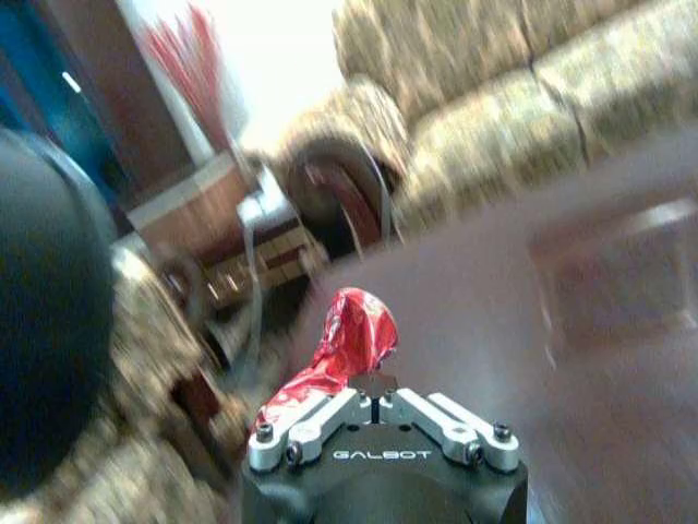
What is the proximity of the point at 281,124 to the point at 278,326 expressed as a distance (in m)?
0.677

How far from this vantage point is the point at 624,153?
0.561 metres

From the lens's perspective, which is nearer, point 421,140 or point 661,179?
point 661,179

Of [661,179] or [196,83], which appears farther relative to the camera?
[196,83]

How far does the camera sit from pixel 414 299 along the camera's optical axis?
1.775 feet

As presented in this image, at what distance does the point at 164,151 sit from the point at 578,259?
2.189 metres

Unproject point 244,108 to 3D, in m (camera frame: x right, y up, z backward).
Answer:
(-0.615, 0.693, -2.048)

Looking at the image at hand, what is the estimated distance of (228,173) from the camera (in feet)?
5.125

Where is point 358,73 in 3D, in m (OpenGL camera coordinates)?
(0.031, 0.641, -1.555)

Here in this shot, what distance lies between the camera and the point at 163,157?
6.734 ft

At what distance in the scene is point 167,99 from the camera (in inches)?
83.91

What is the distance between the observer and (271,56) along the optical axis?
6.265ft

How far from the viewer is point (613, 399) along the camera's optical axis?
304mm

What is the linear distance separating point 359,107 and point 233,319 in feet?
4.200

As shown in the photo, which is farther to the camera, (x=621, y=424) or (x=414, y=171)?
(x=414, y=171)

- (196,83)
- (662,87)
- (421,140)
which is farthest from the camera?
(196,83)

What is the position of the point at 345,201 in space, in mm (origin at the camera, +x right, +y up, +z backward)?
(-20, 166, -1170)

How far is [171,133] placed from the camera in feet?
7.004

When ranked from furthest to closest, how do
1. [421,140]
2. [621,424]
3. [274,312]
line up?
[274,312] → [421,140] → [621,424]

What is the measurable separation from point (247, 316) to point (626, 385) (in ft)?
6.405

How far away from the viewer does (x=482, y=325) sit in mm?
439

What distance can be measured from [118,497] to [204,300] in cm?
42.6

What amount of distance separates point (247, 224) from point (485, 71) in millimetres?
1058
